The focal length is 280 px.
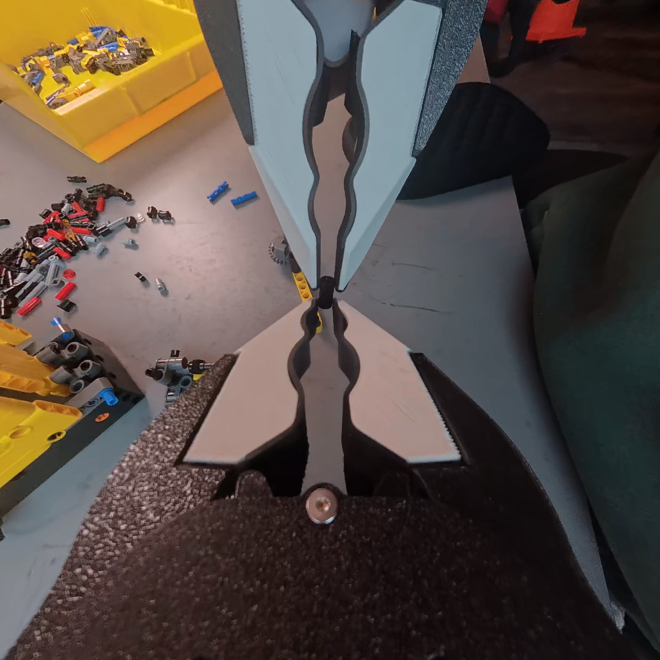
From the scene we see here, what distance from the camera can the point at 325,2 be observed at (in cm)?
10.0

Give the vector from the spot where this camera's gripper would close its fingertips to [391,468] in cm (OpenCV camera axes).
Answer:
(1.5, 4.8, -8.6)

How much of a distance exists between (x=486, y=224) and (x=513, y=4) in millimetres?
1171

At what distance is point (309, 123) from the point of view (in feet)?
0.346

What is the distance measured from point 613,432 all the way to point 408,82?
17.7 cm

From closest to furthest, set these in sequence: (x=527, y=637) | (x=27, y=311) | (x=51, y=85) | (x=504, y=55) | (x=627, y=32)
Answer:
(x=527, y=637) → (x=27, y=311) → (x=51, y=85) → (x=504, y=55) → (x=627, y=32)

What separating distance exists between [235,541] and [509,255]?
249mm

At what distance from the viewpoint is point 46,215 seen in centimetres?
24.5

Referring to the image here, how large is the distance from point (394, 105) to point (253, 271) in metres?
0.150

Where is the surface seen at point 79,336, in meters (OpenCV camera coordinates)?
(-0.154, 0.004, 0.171)

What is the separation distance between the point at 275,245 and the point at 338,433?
5.53 inches

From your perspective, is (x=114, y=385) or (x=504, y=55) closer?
(x=114, y=385)

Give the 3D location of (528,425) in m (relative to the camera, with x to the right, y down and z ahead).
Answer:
(0.117, 0.057, 0.164)

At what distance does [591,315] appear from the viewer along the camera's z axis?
0.485 feet

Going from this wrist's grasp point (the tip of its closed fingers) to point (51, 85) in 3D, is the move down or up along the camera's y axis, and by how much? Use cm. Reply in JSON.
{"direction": "up", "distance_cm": 28.7}

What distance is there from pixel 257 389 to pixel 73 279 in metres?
0.236

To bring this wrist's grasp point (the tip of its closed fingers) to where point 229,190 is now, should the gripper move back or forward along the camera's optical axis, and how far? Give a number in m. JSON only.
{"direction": "forward", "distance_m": 0.107}

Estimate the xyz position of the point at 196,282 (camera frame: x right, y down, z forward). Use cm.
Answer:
(-10.5, -3.7, 21.6)

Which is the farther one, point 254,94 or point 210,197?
point 210,197

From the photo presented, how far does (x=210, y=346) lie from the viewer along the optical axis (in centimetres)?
19.3

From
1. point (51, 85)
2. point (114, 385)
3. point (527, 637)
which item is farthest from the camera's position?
point (51, 85)

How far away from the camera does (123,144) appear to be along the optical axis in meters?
0.285

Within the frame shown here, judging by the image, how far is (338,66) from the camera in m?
0.128

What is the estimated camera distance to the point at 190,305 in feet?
0.680

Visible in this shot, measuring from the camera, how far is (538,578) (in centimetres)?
4.4

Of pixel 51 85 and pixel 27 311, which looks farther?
pixel 51 85

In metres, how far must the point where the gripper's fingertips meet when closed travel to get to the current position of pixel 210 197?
0.180
